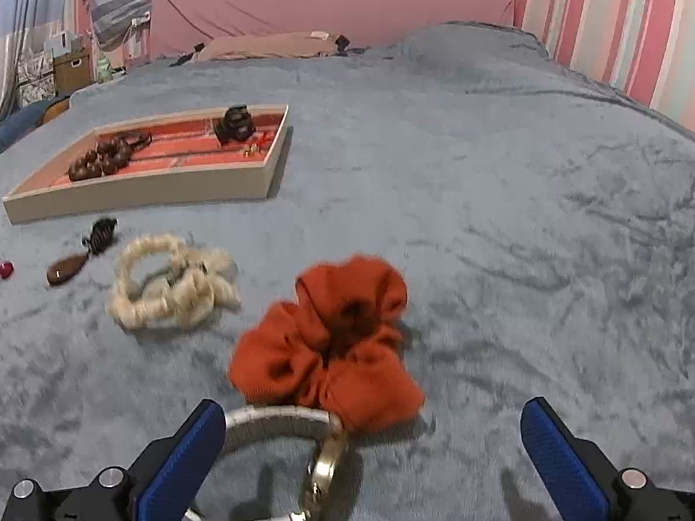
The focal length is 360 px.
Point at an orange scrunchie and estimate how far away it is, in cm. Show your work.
Location: (326, 349)
Edge pixels: (230, 364), (400, 337)
Span in the image = √((400 − 230)² + (364 − 337)²) = 172 px
True span ≈ 8.4 cm
Depth = focal length × true span ÷ span in the image = 360 × 8.4 ÷ 172 = 17.6 cm
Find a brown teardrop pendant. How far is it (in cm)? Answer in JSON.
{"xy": [62, 271], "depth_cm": 20.2}
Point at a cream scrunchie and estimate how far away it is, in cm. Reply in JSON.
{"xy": [199, 289], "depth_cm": 19.2}
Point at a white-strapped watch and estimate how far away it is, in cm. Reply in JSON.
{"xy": [251, 424], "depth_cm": 14.4}
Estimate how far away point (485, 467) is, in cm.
15.3
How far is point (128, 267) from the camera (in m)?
0.189
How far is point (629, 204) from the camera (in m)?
0.312
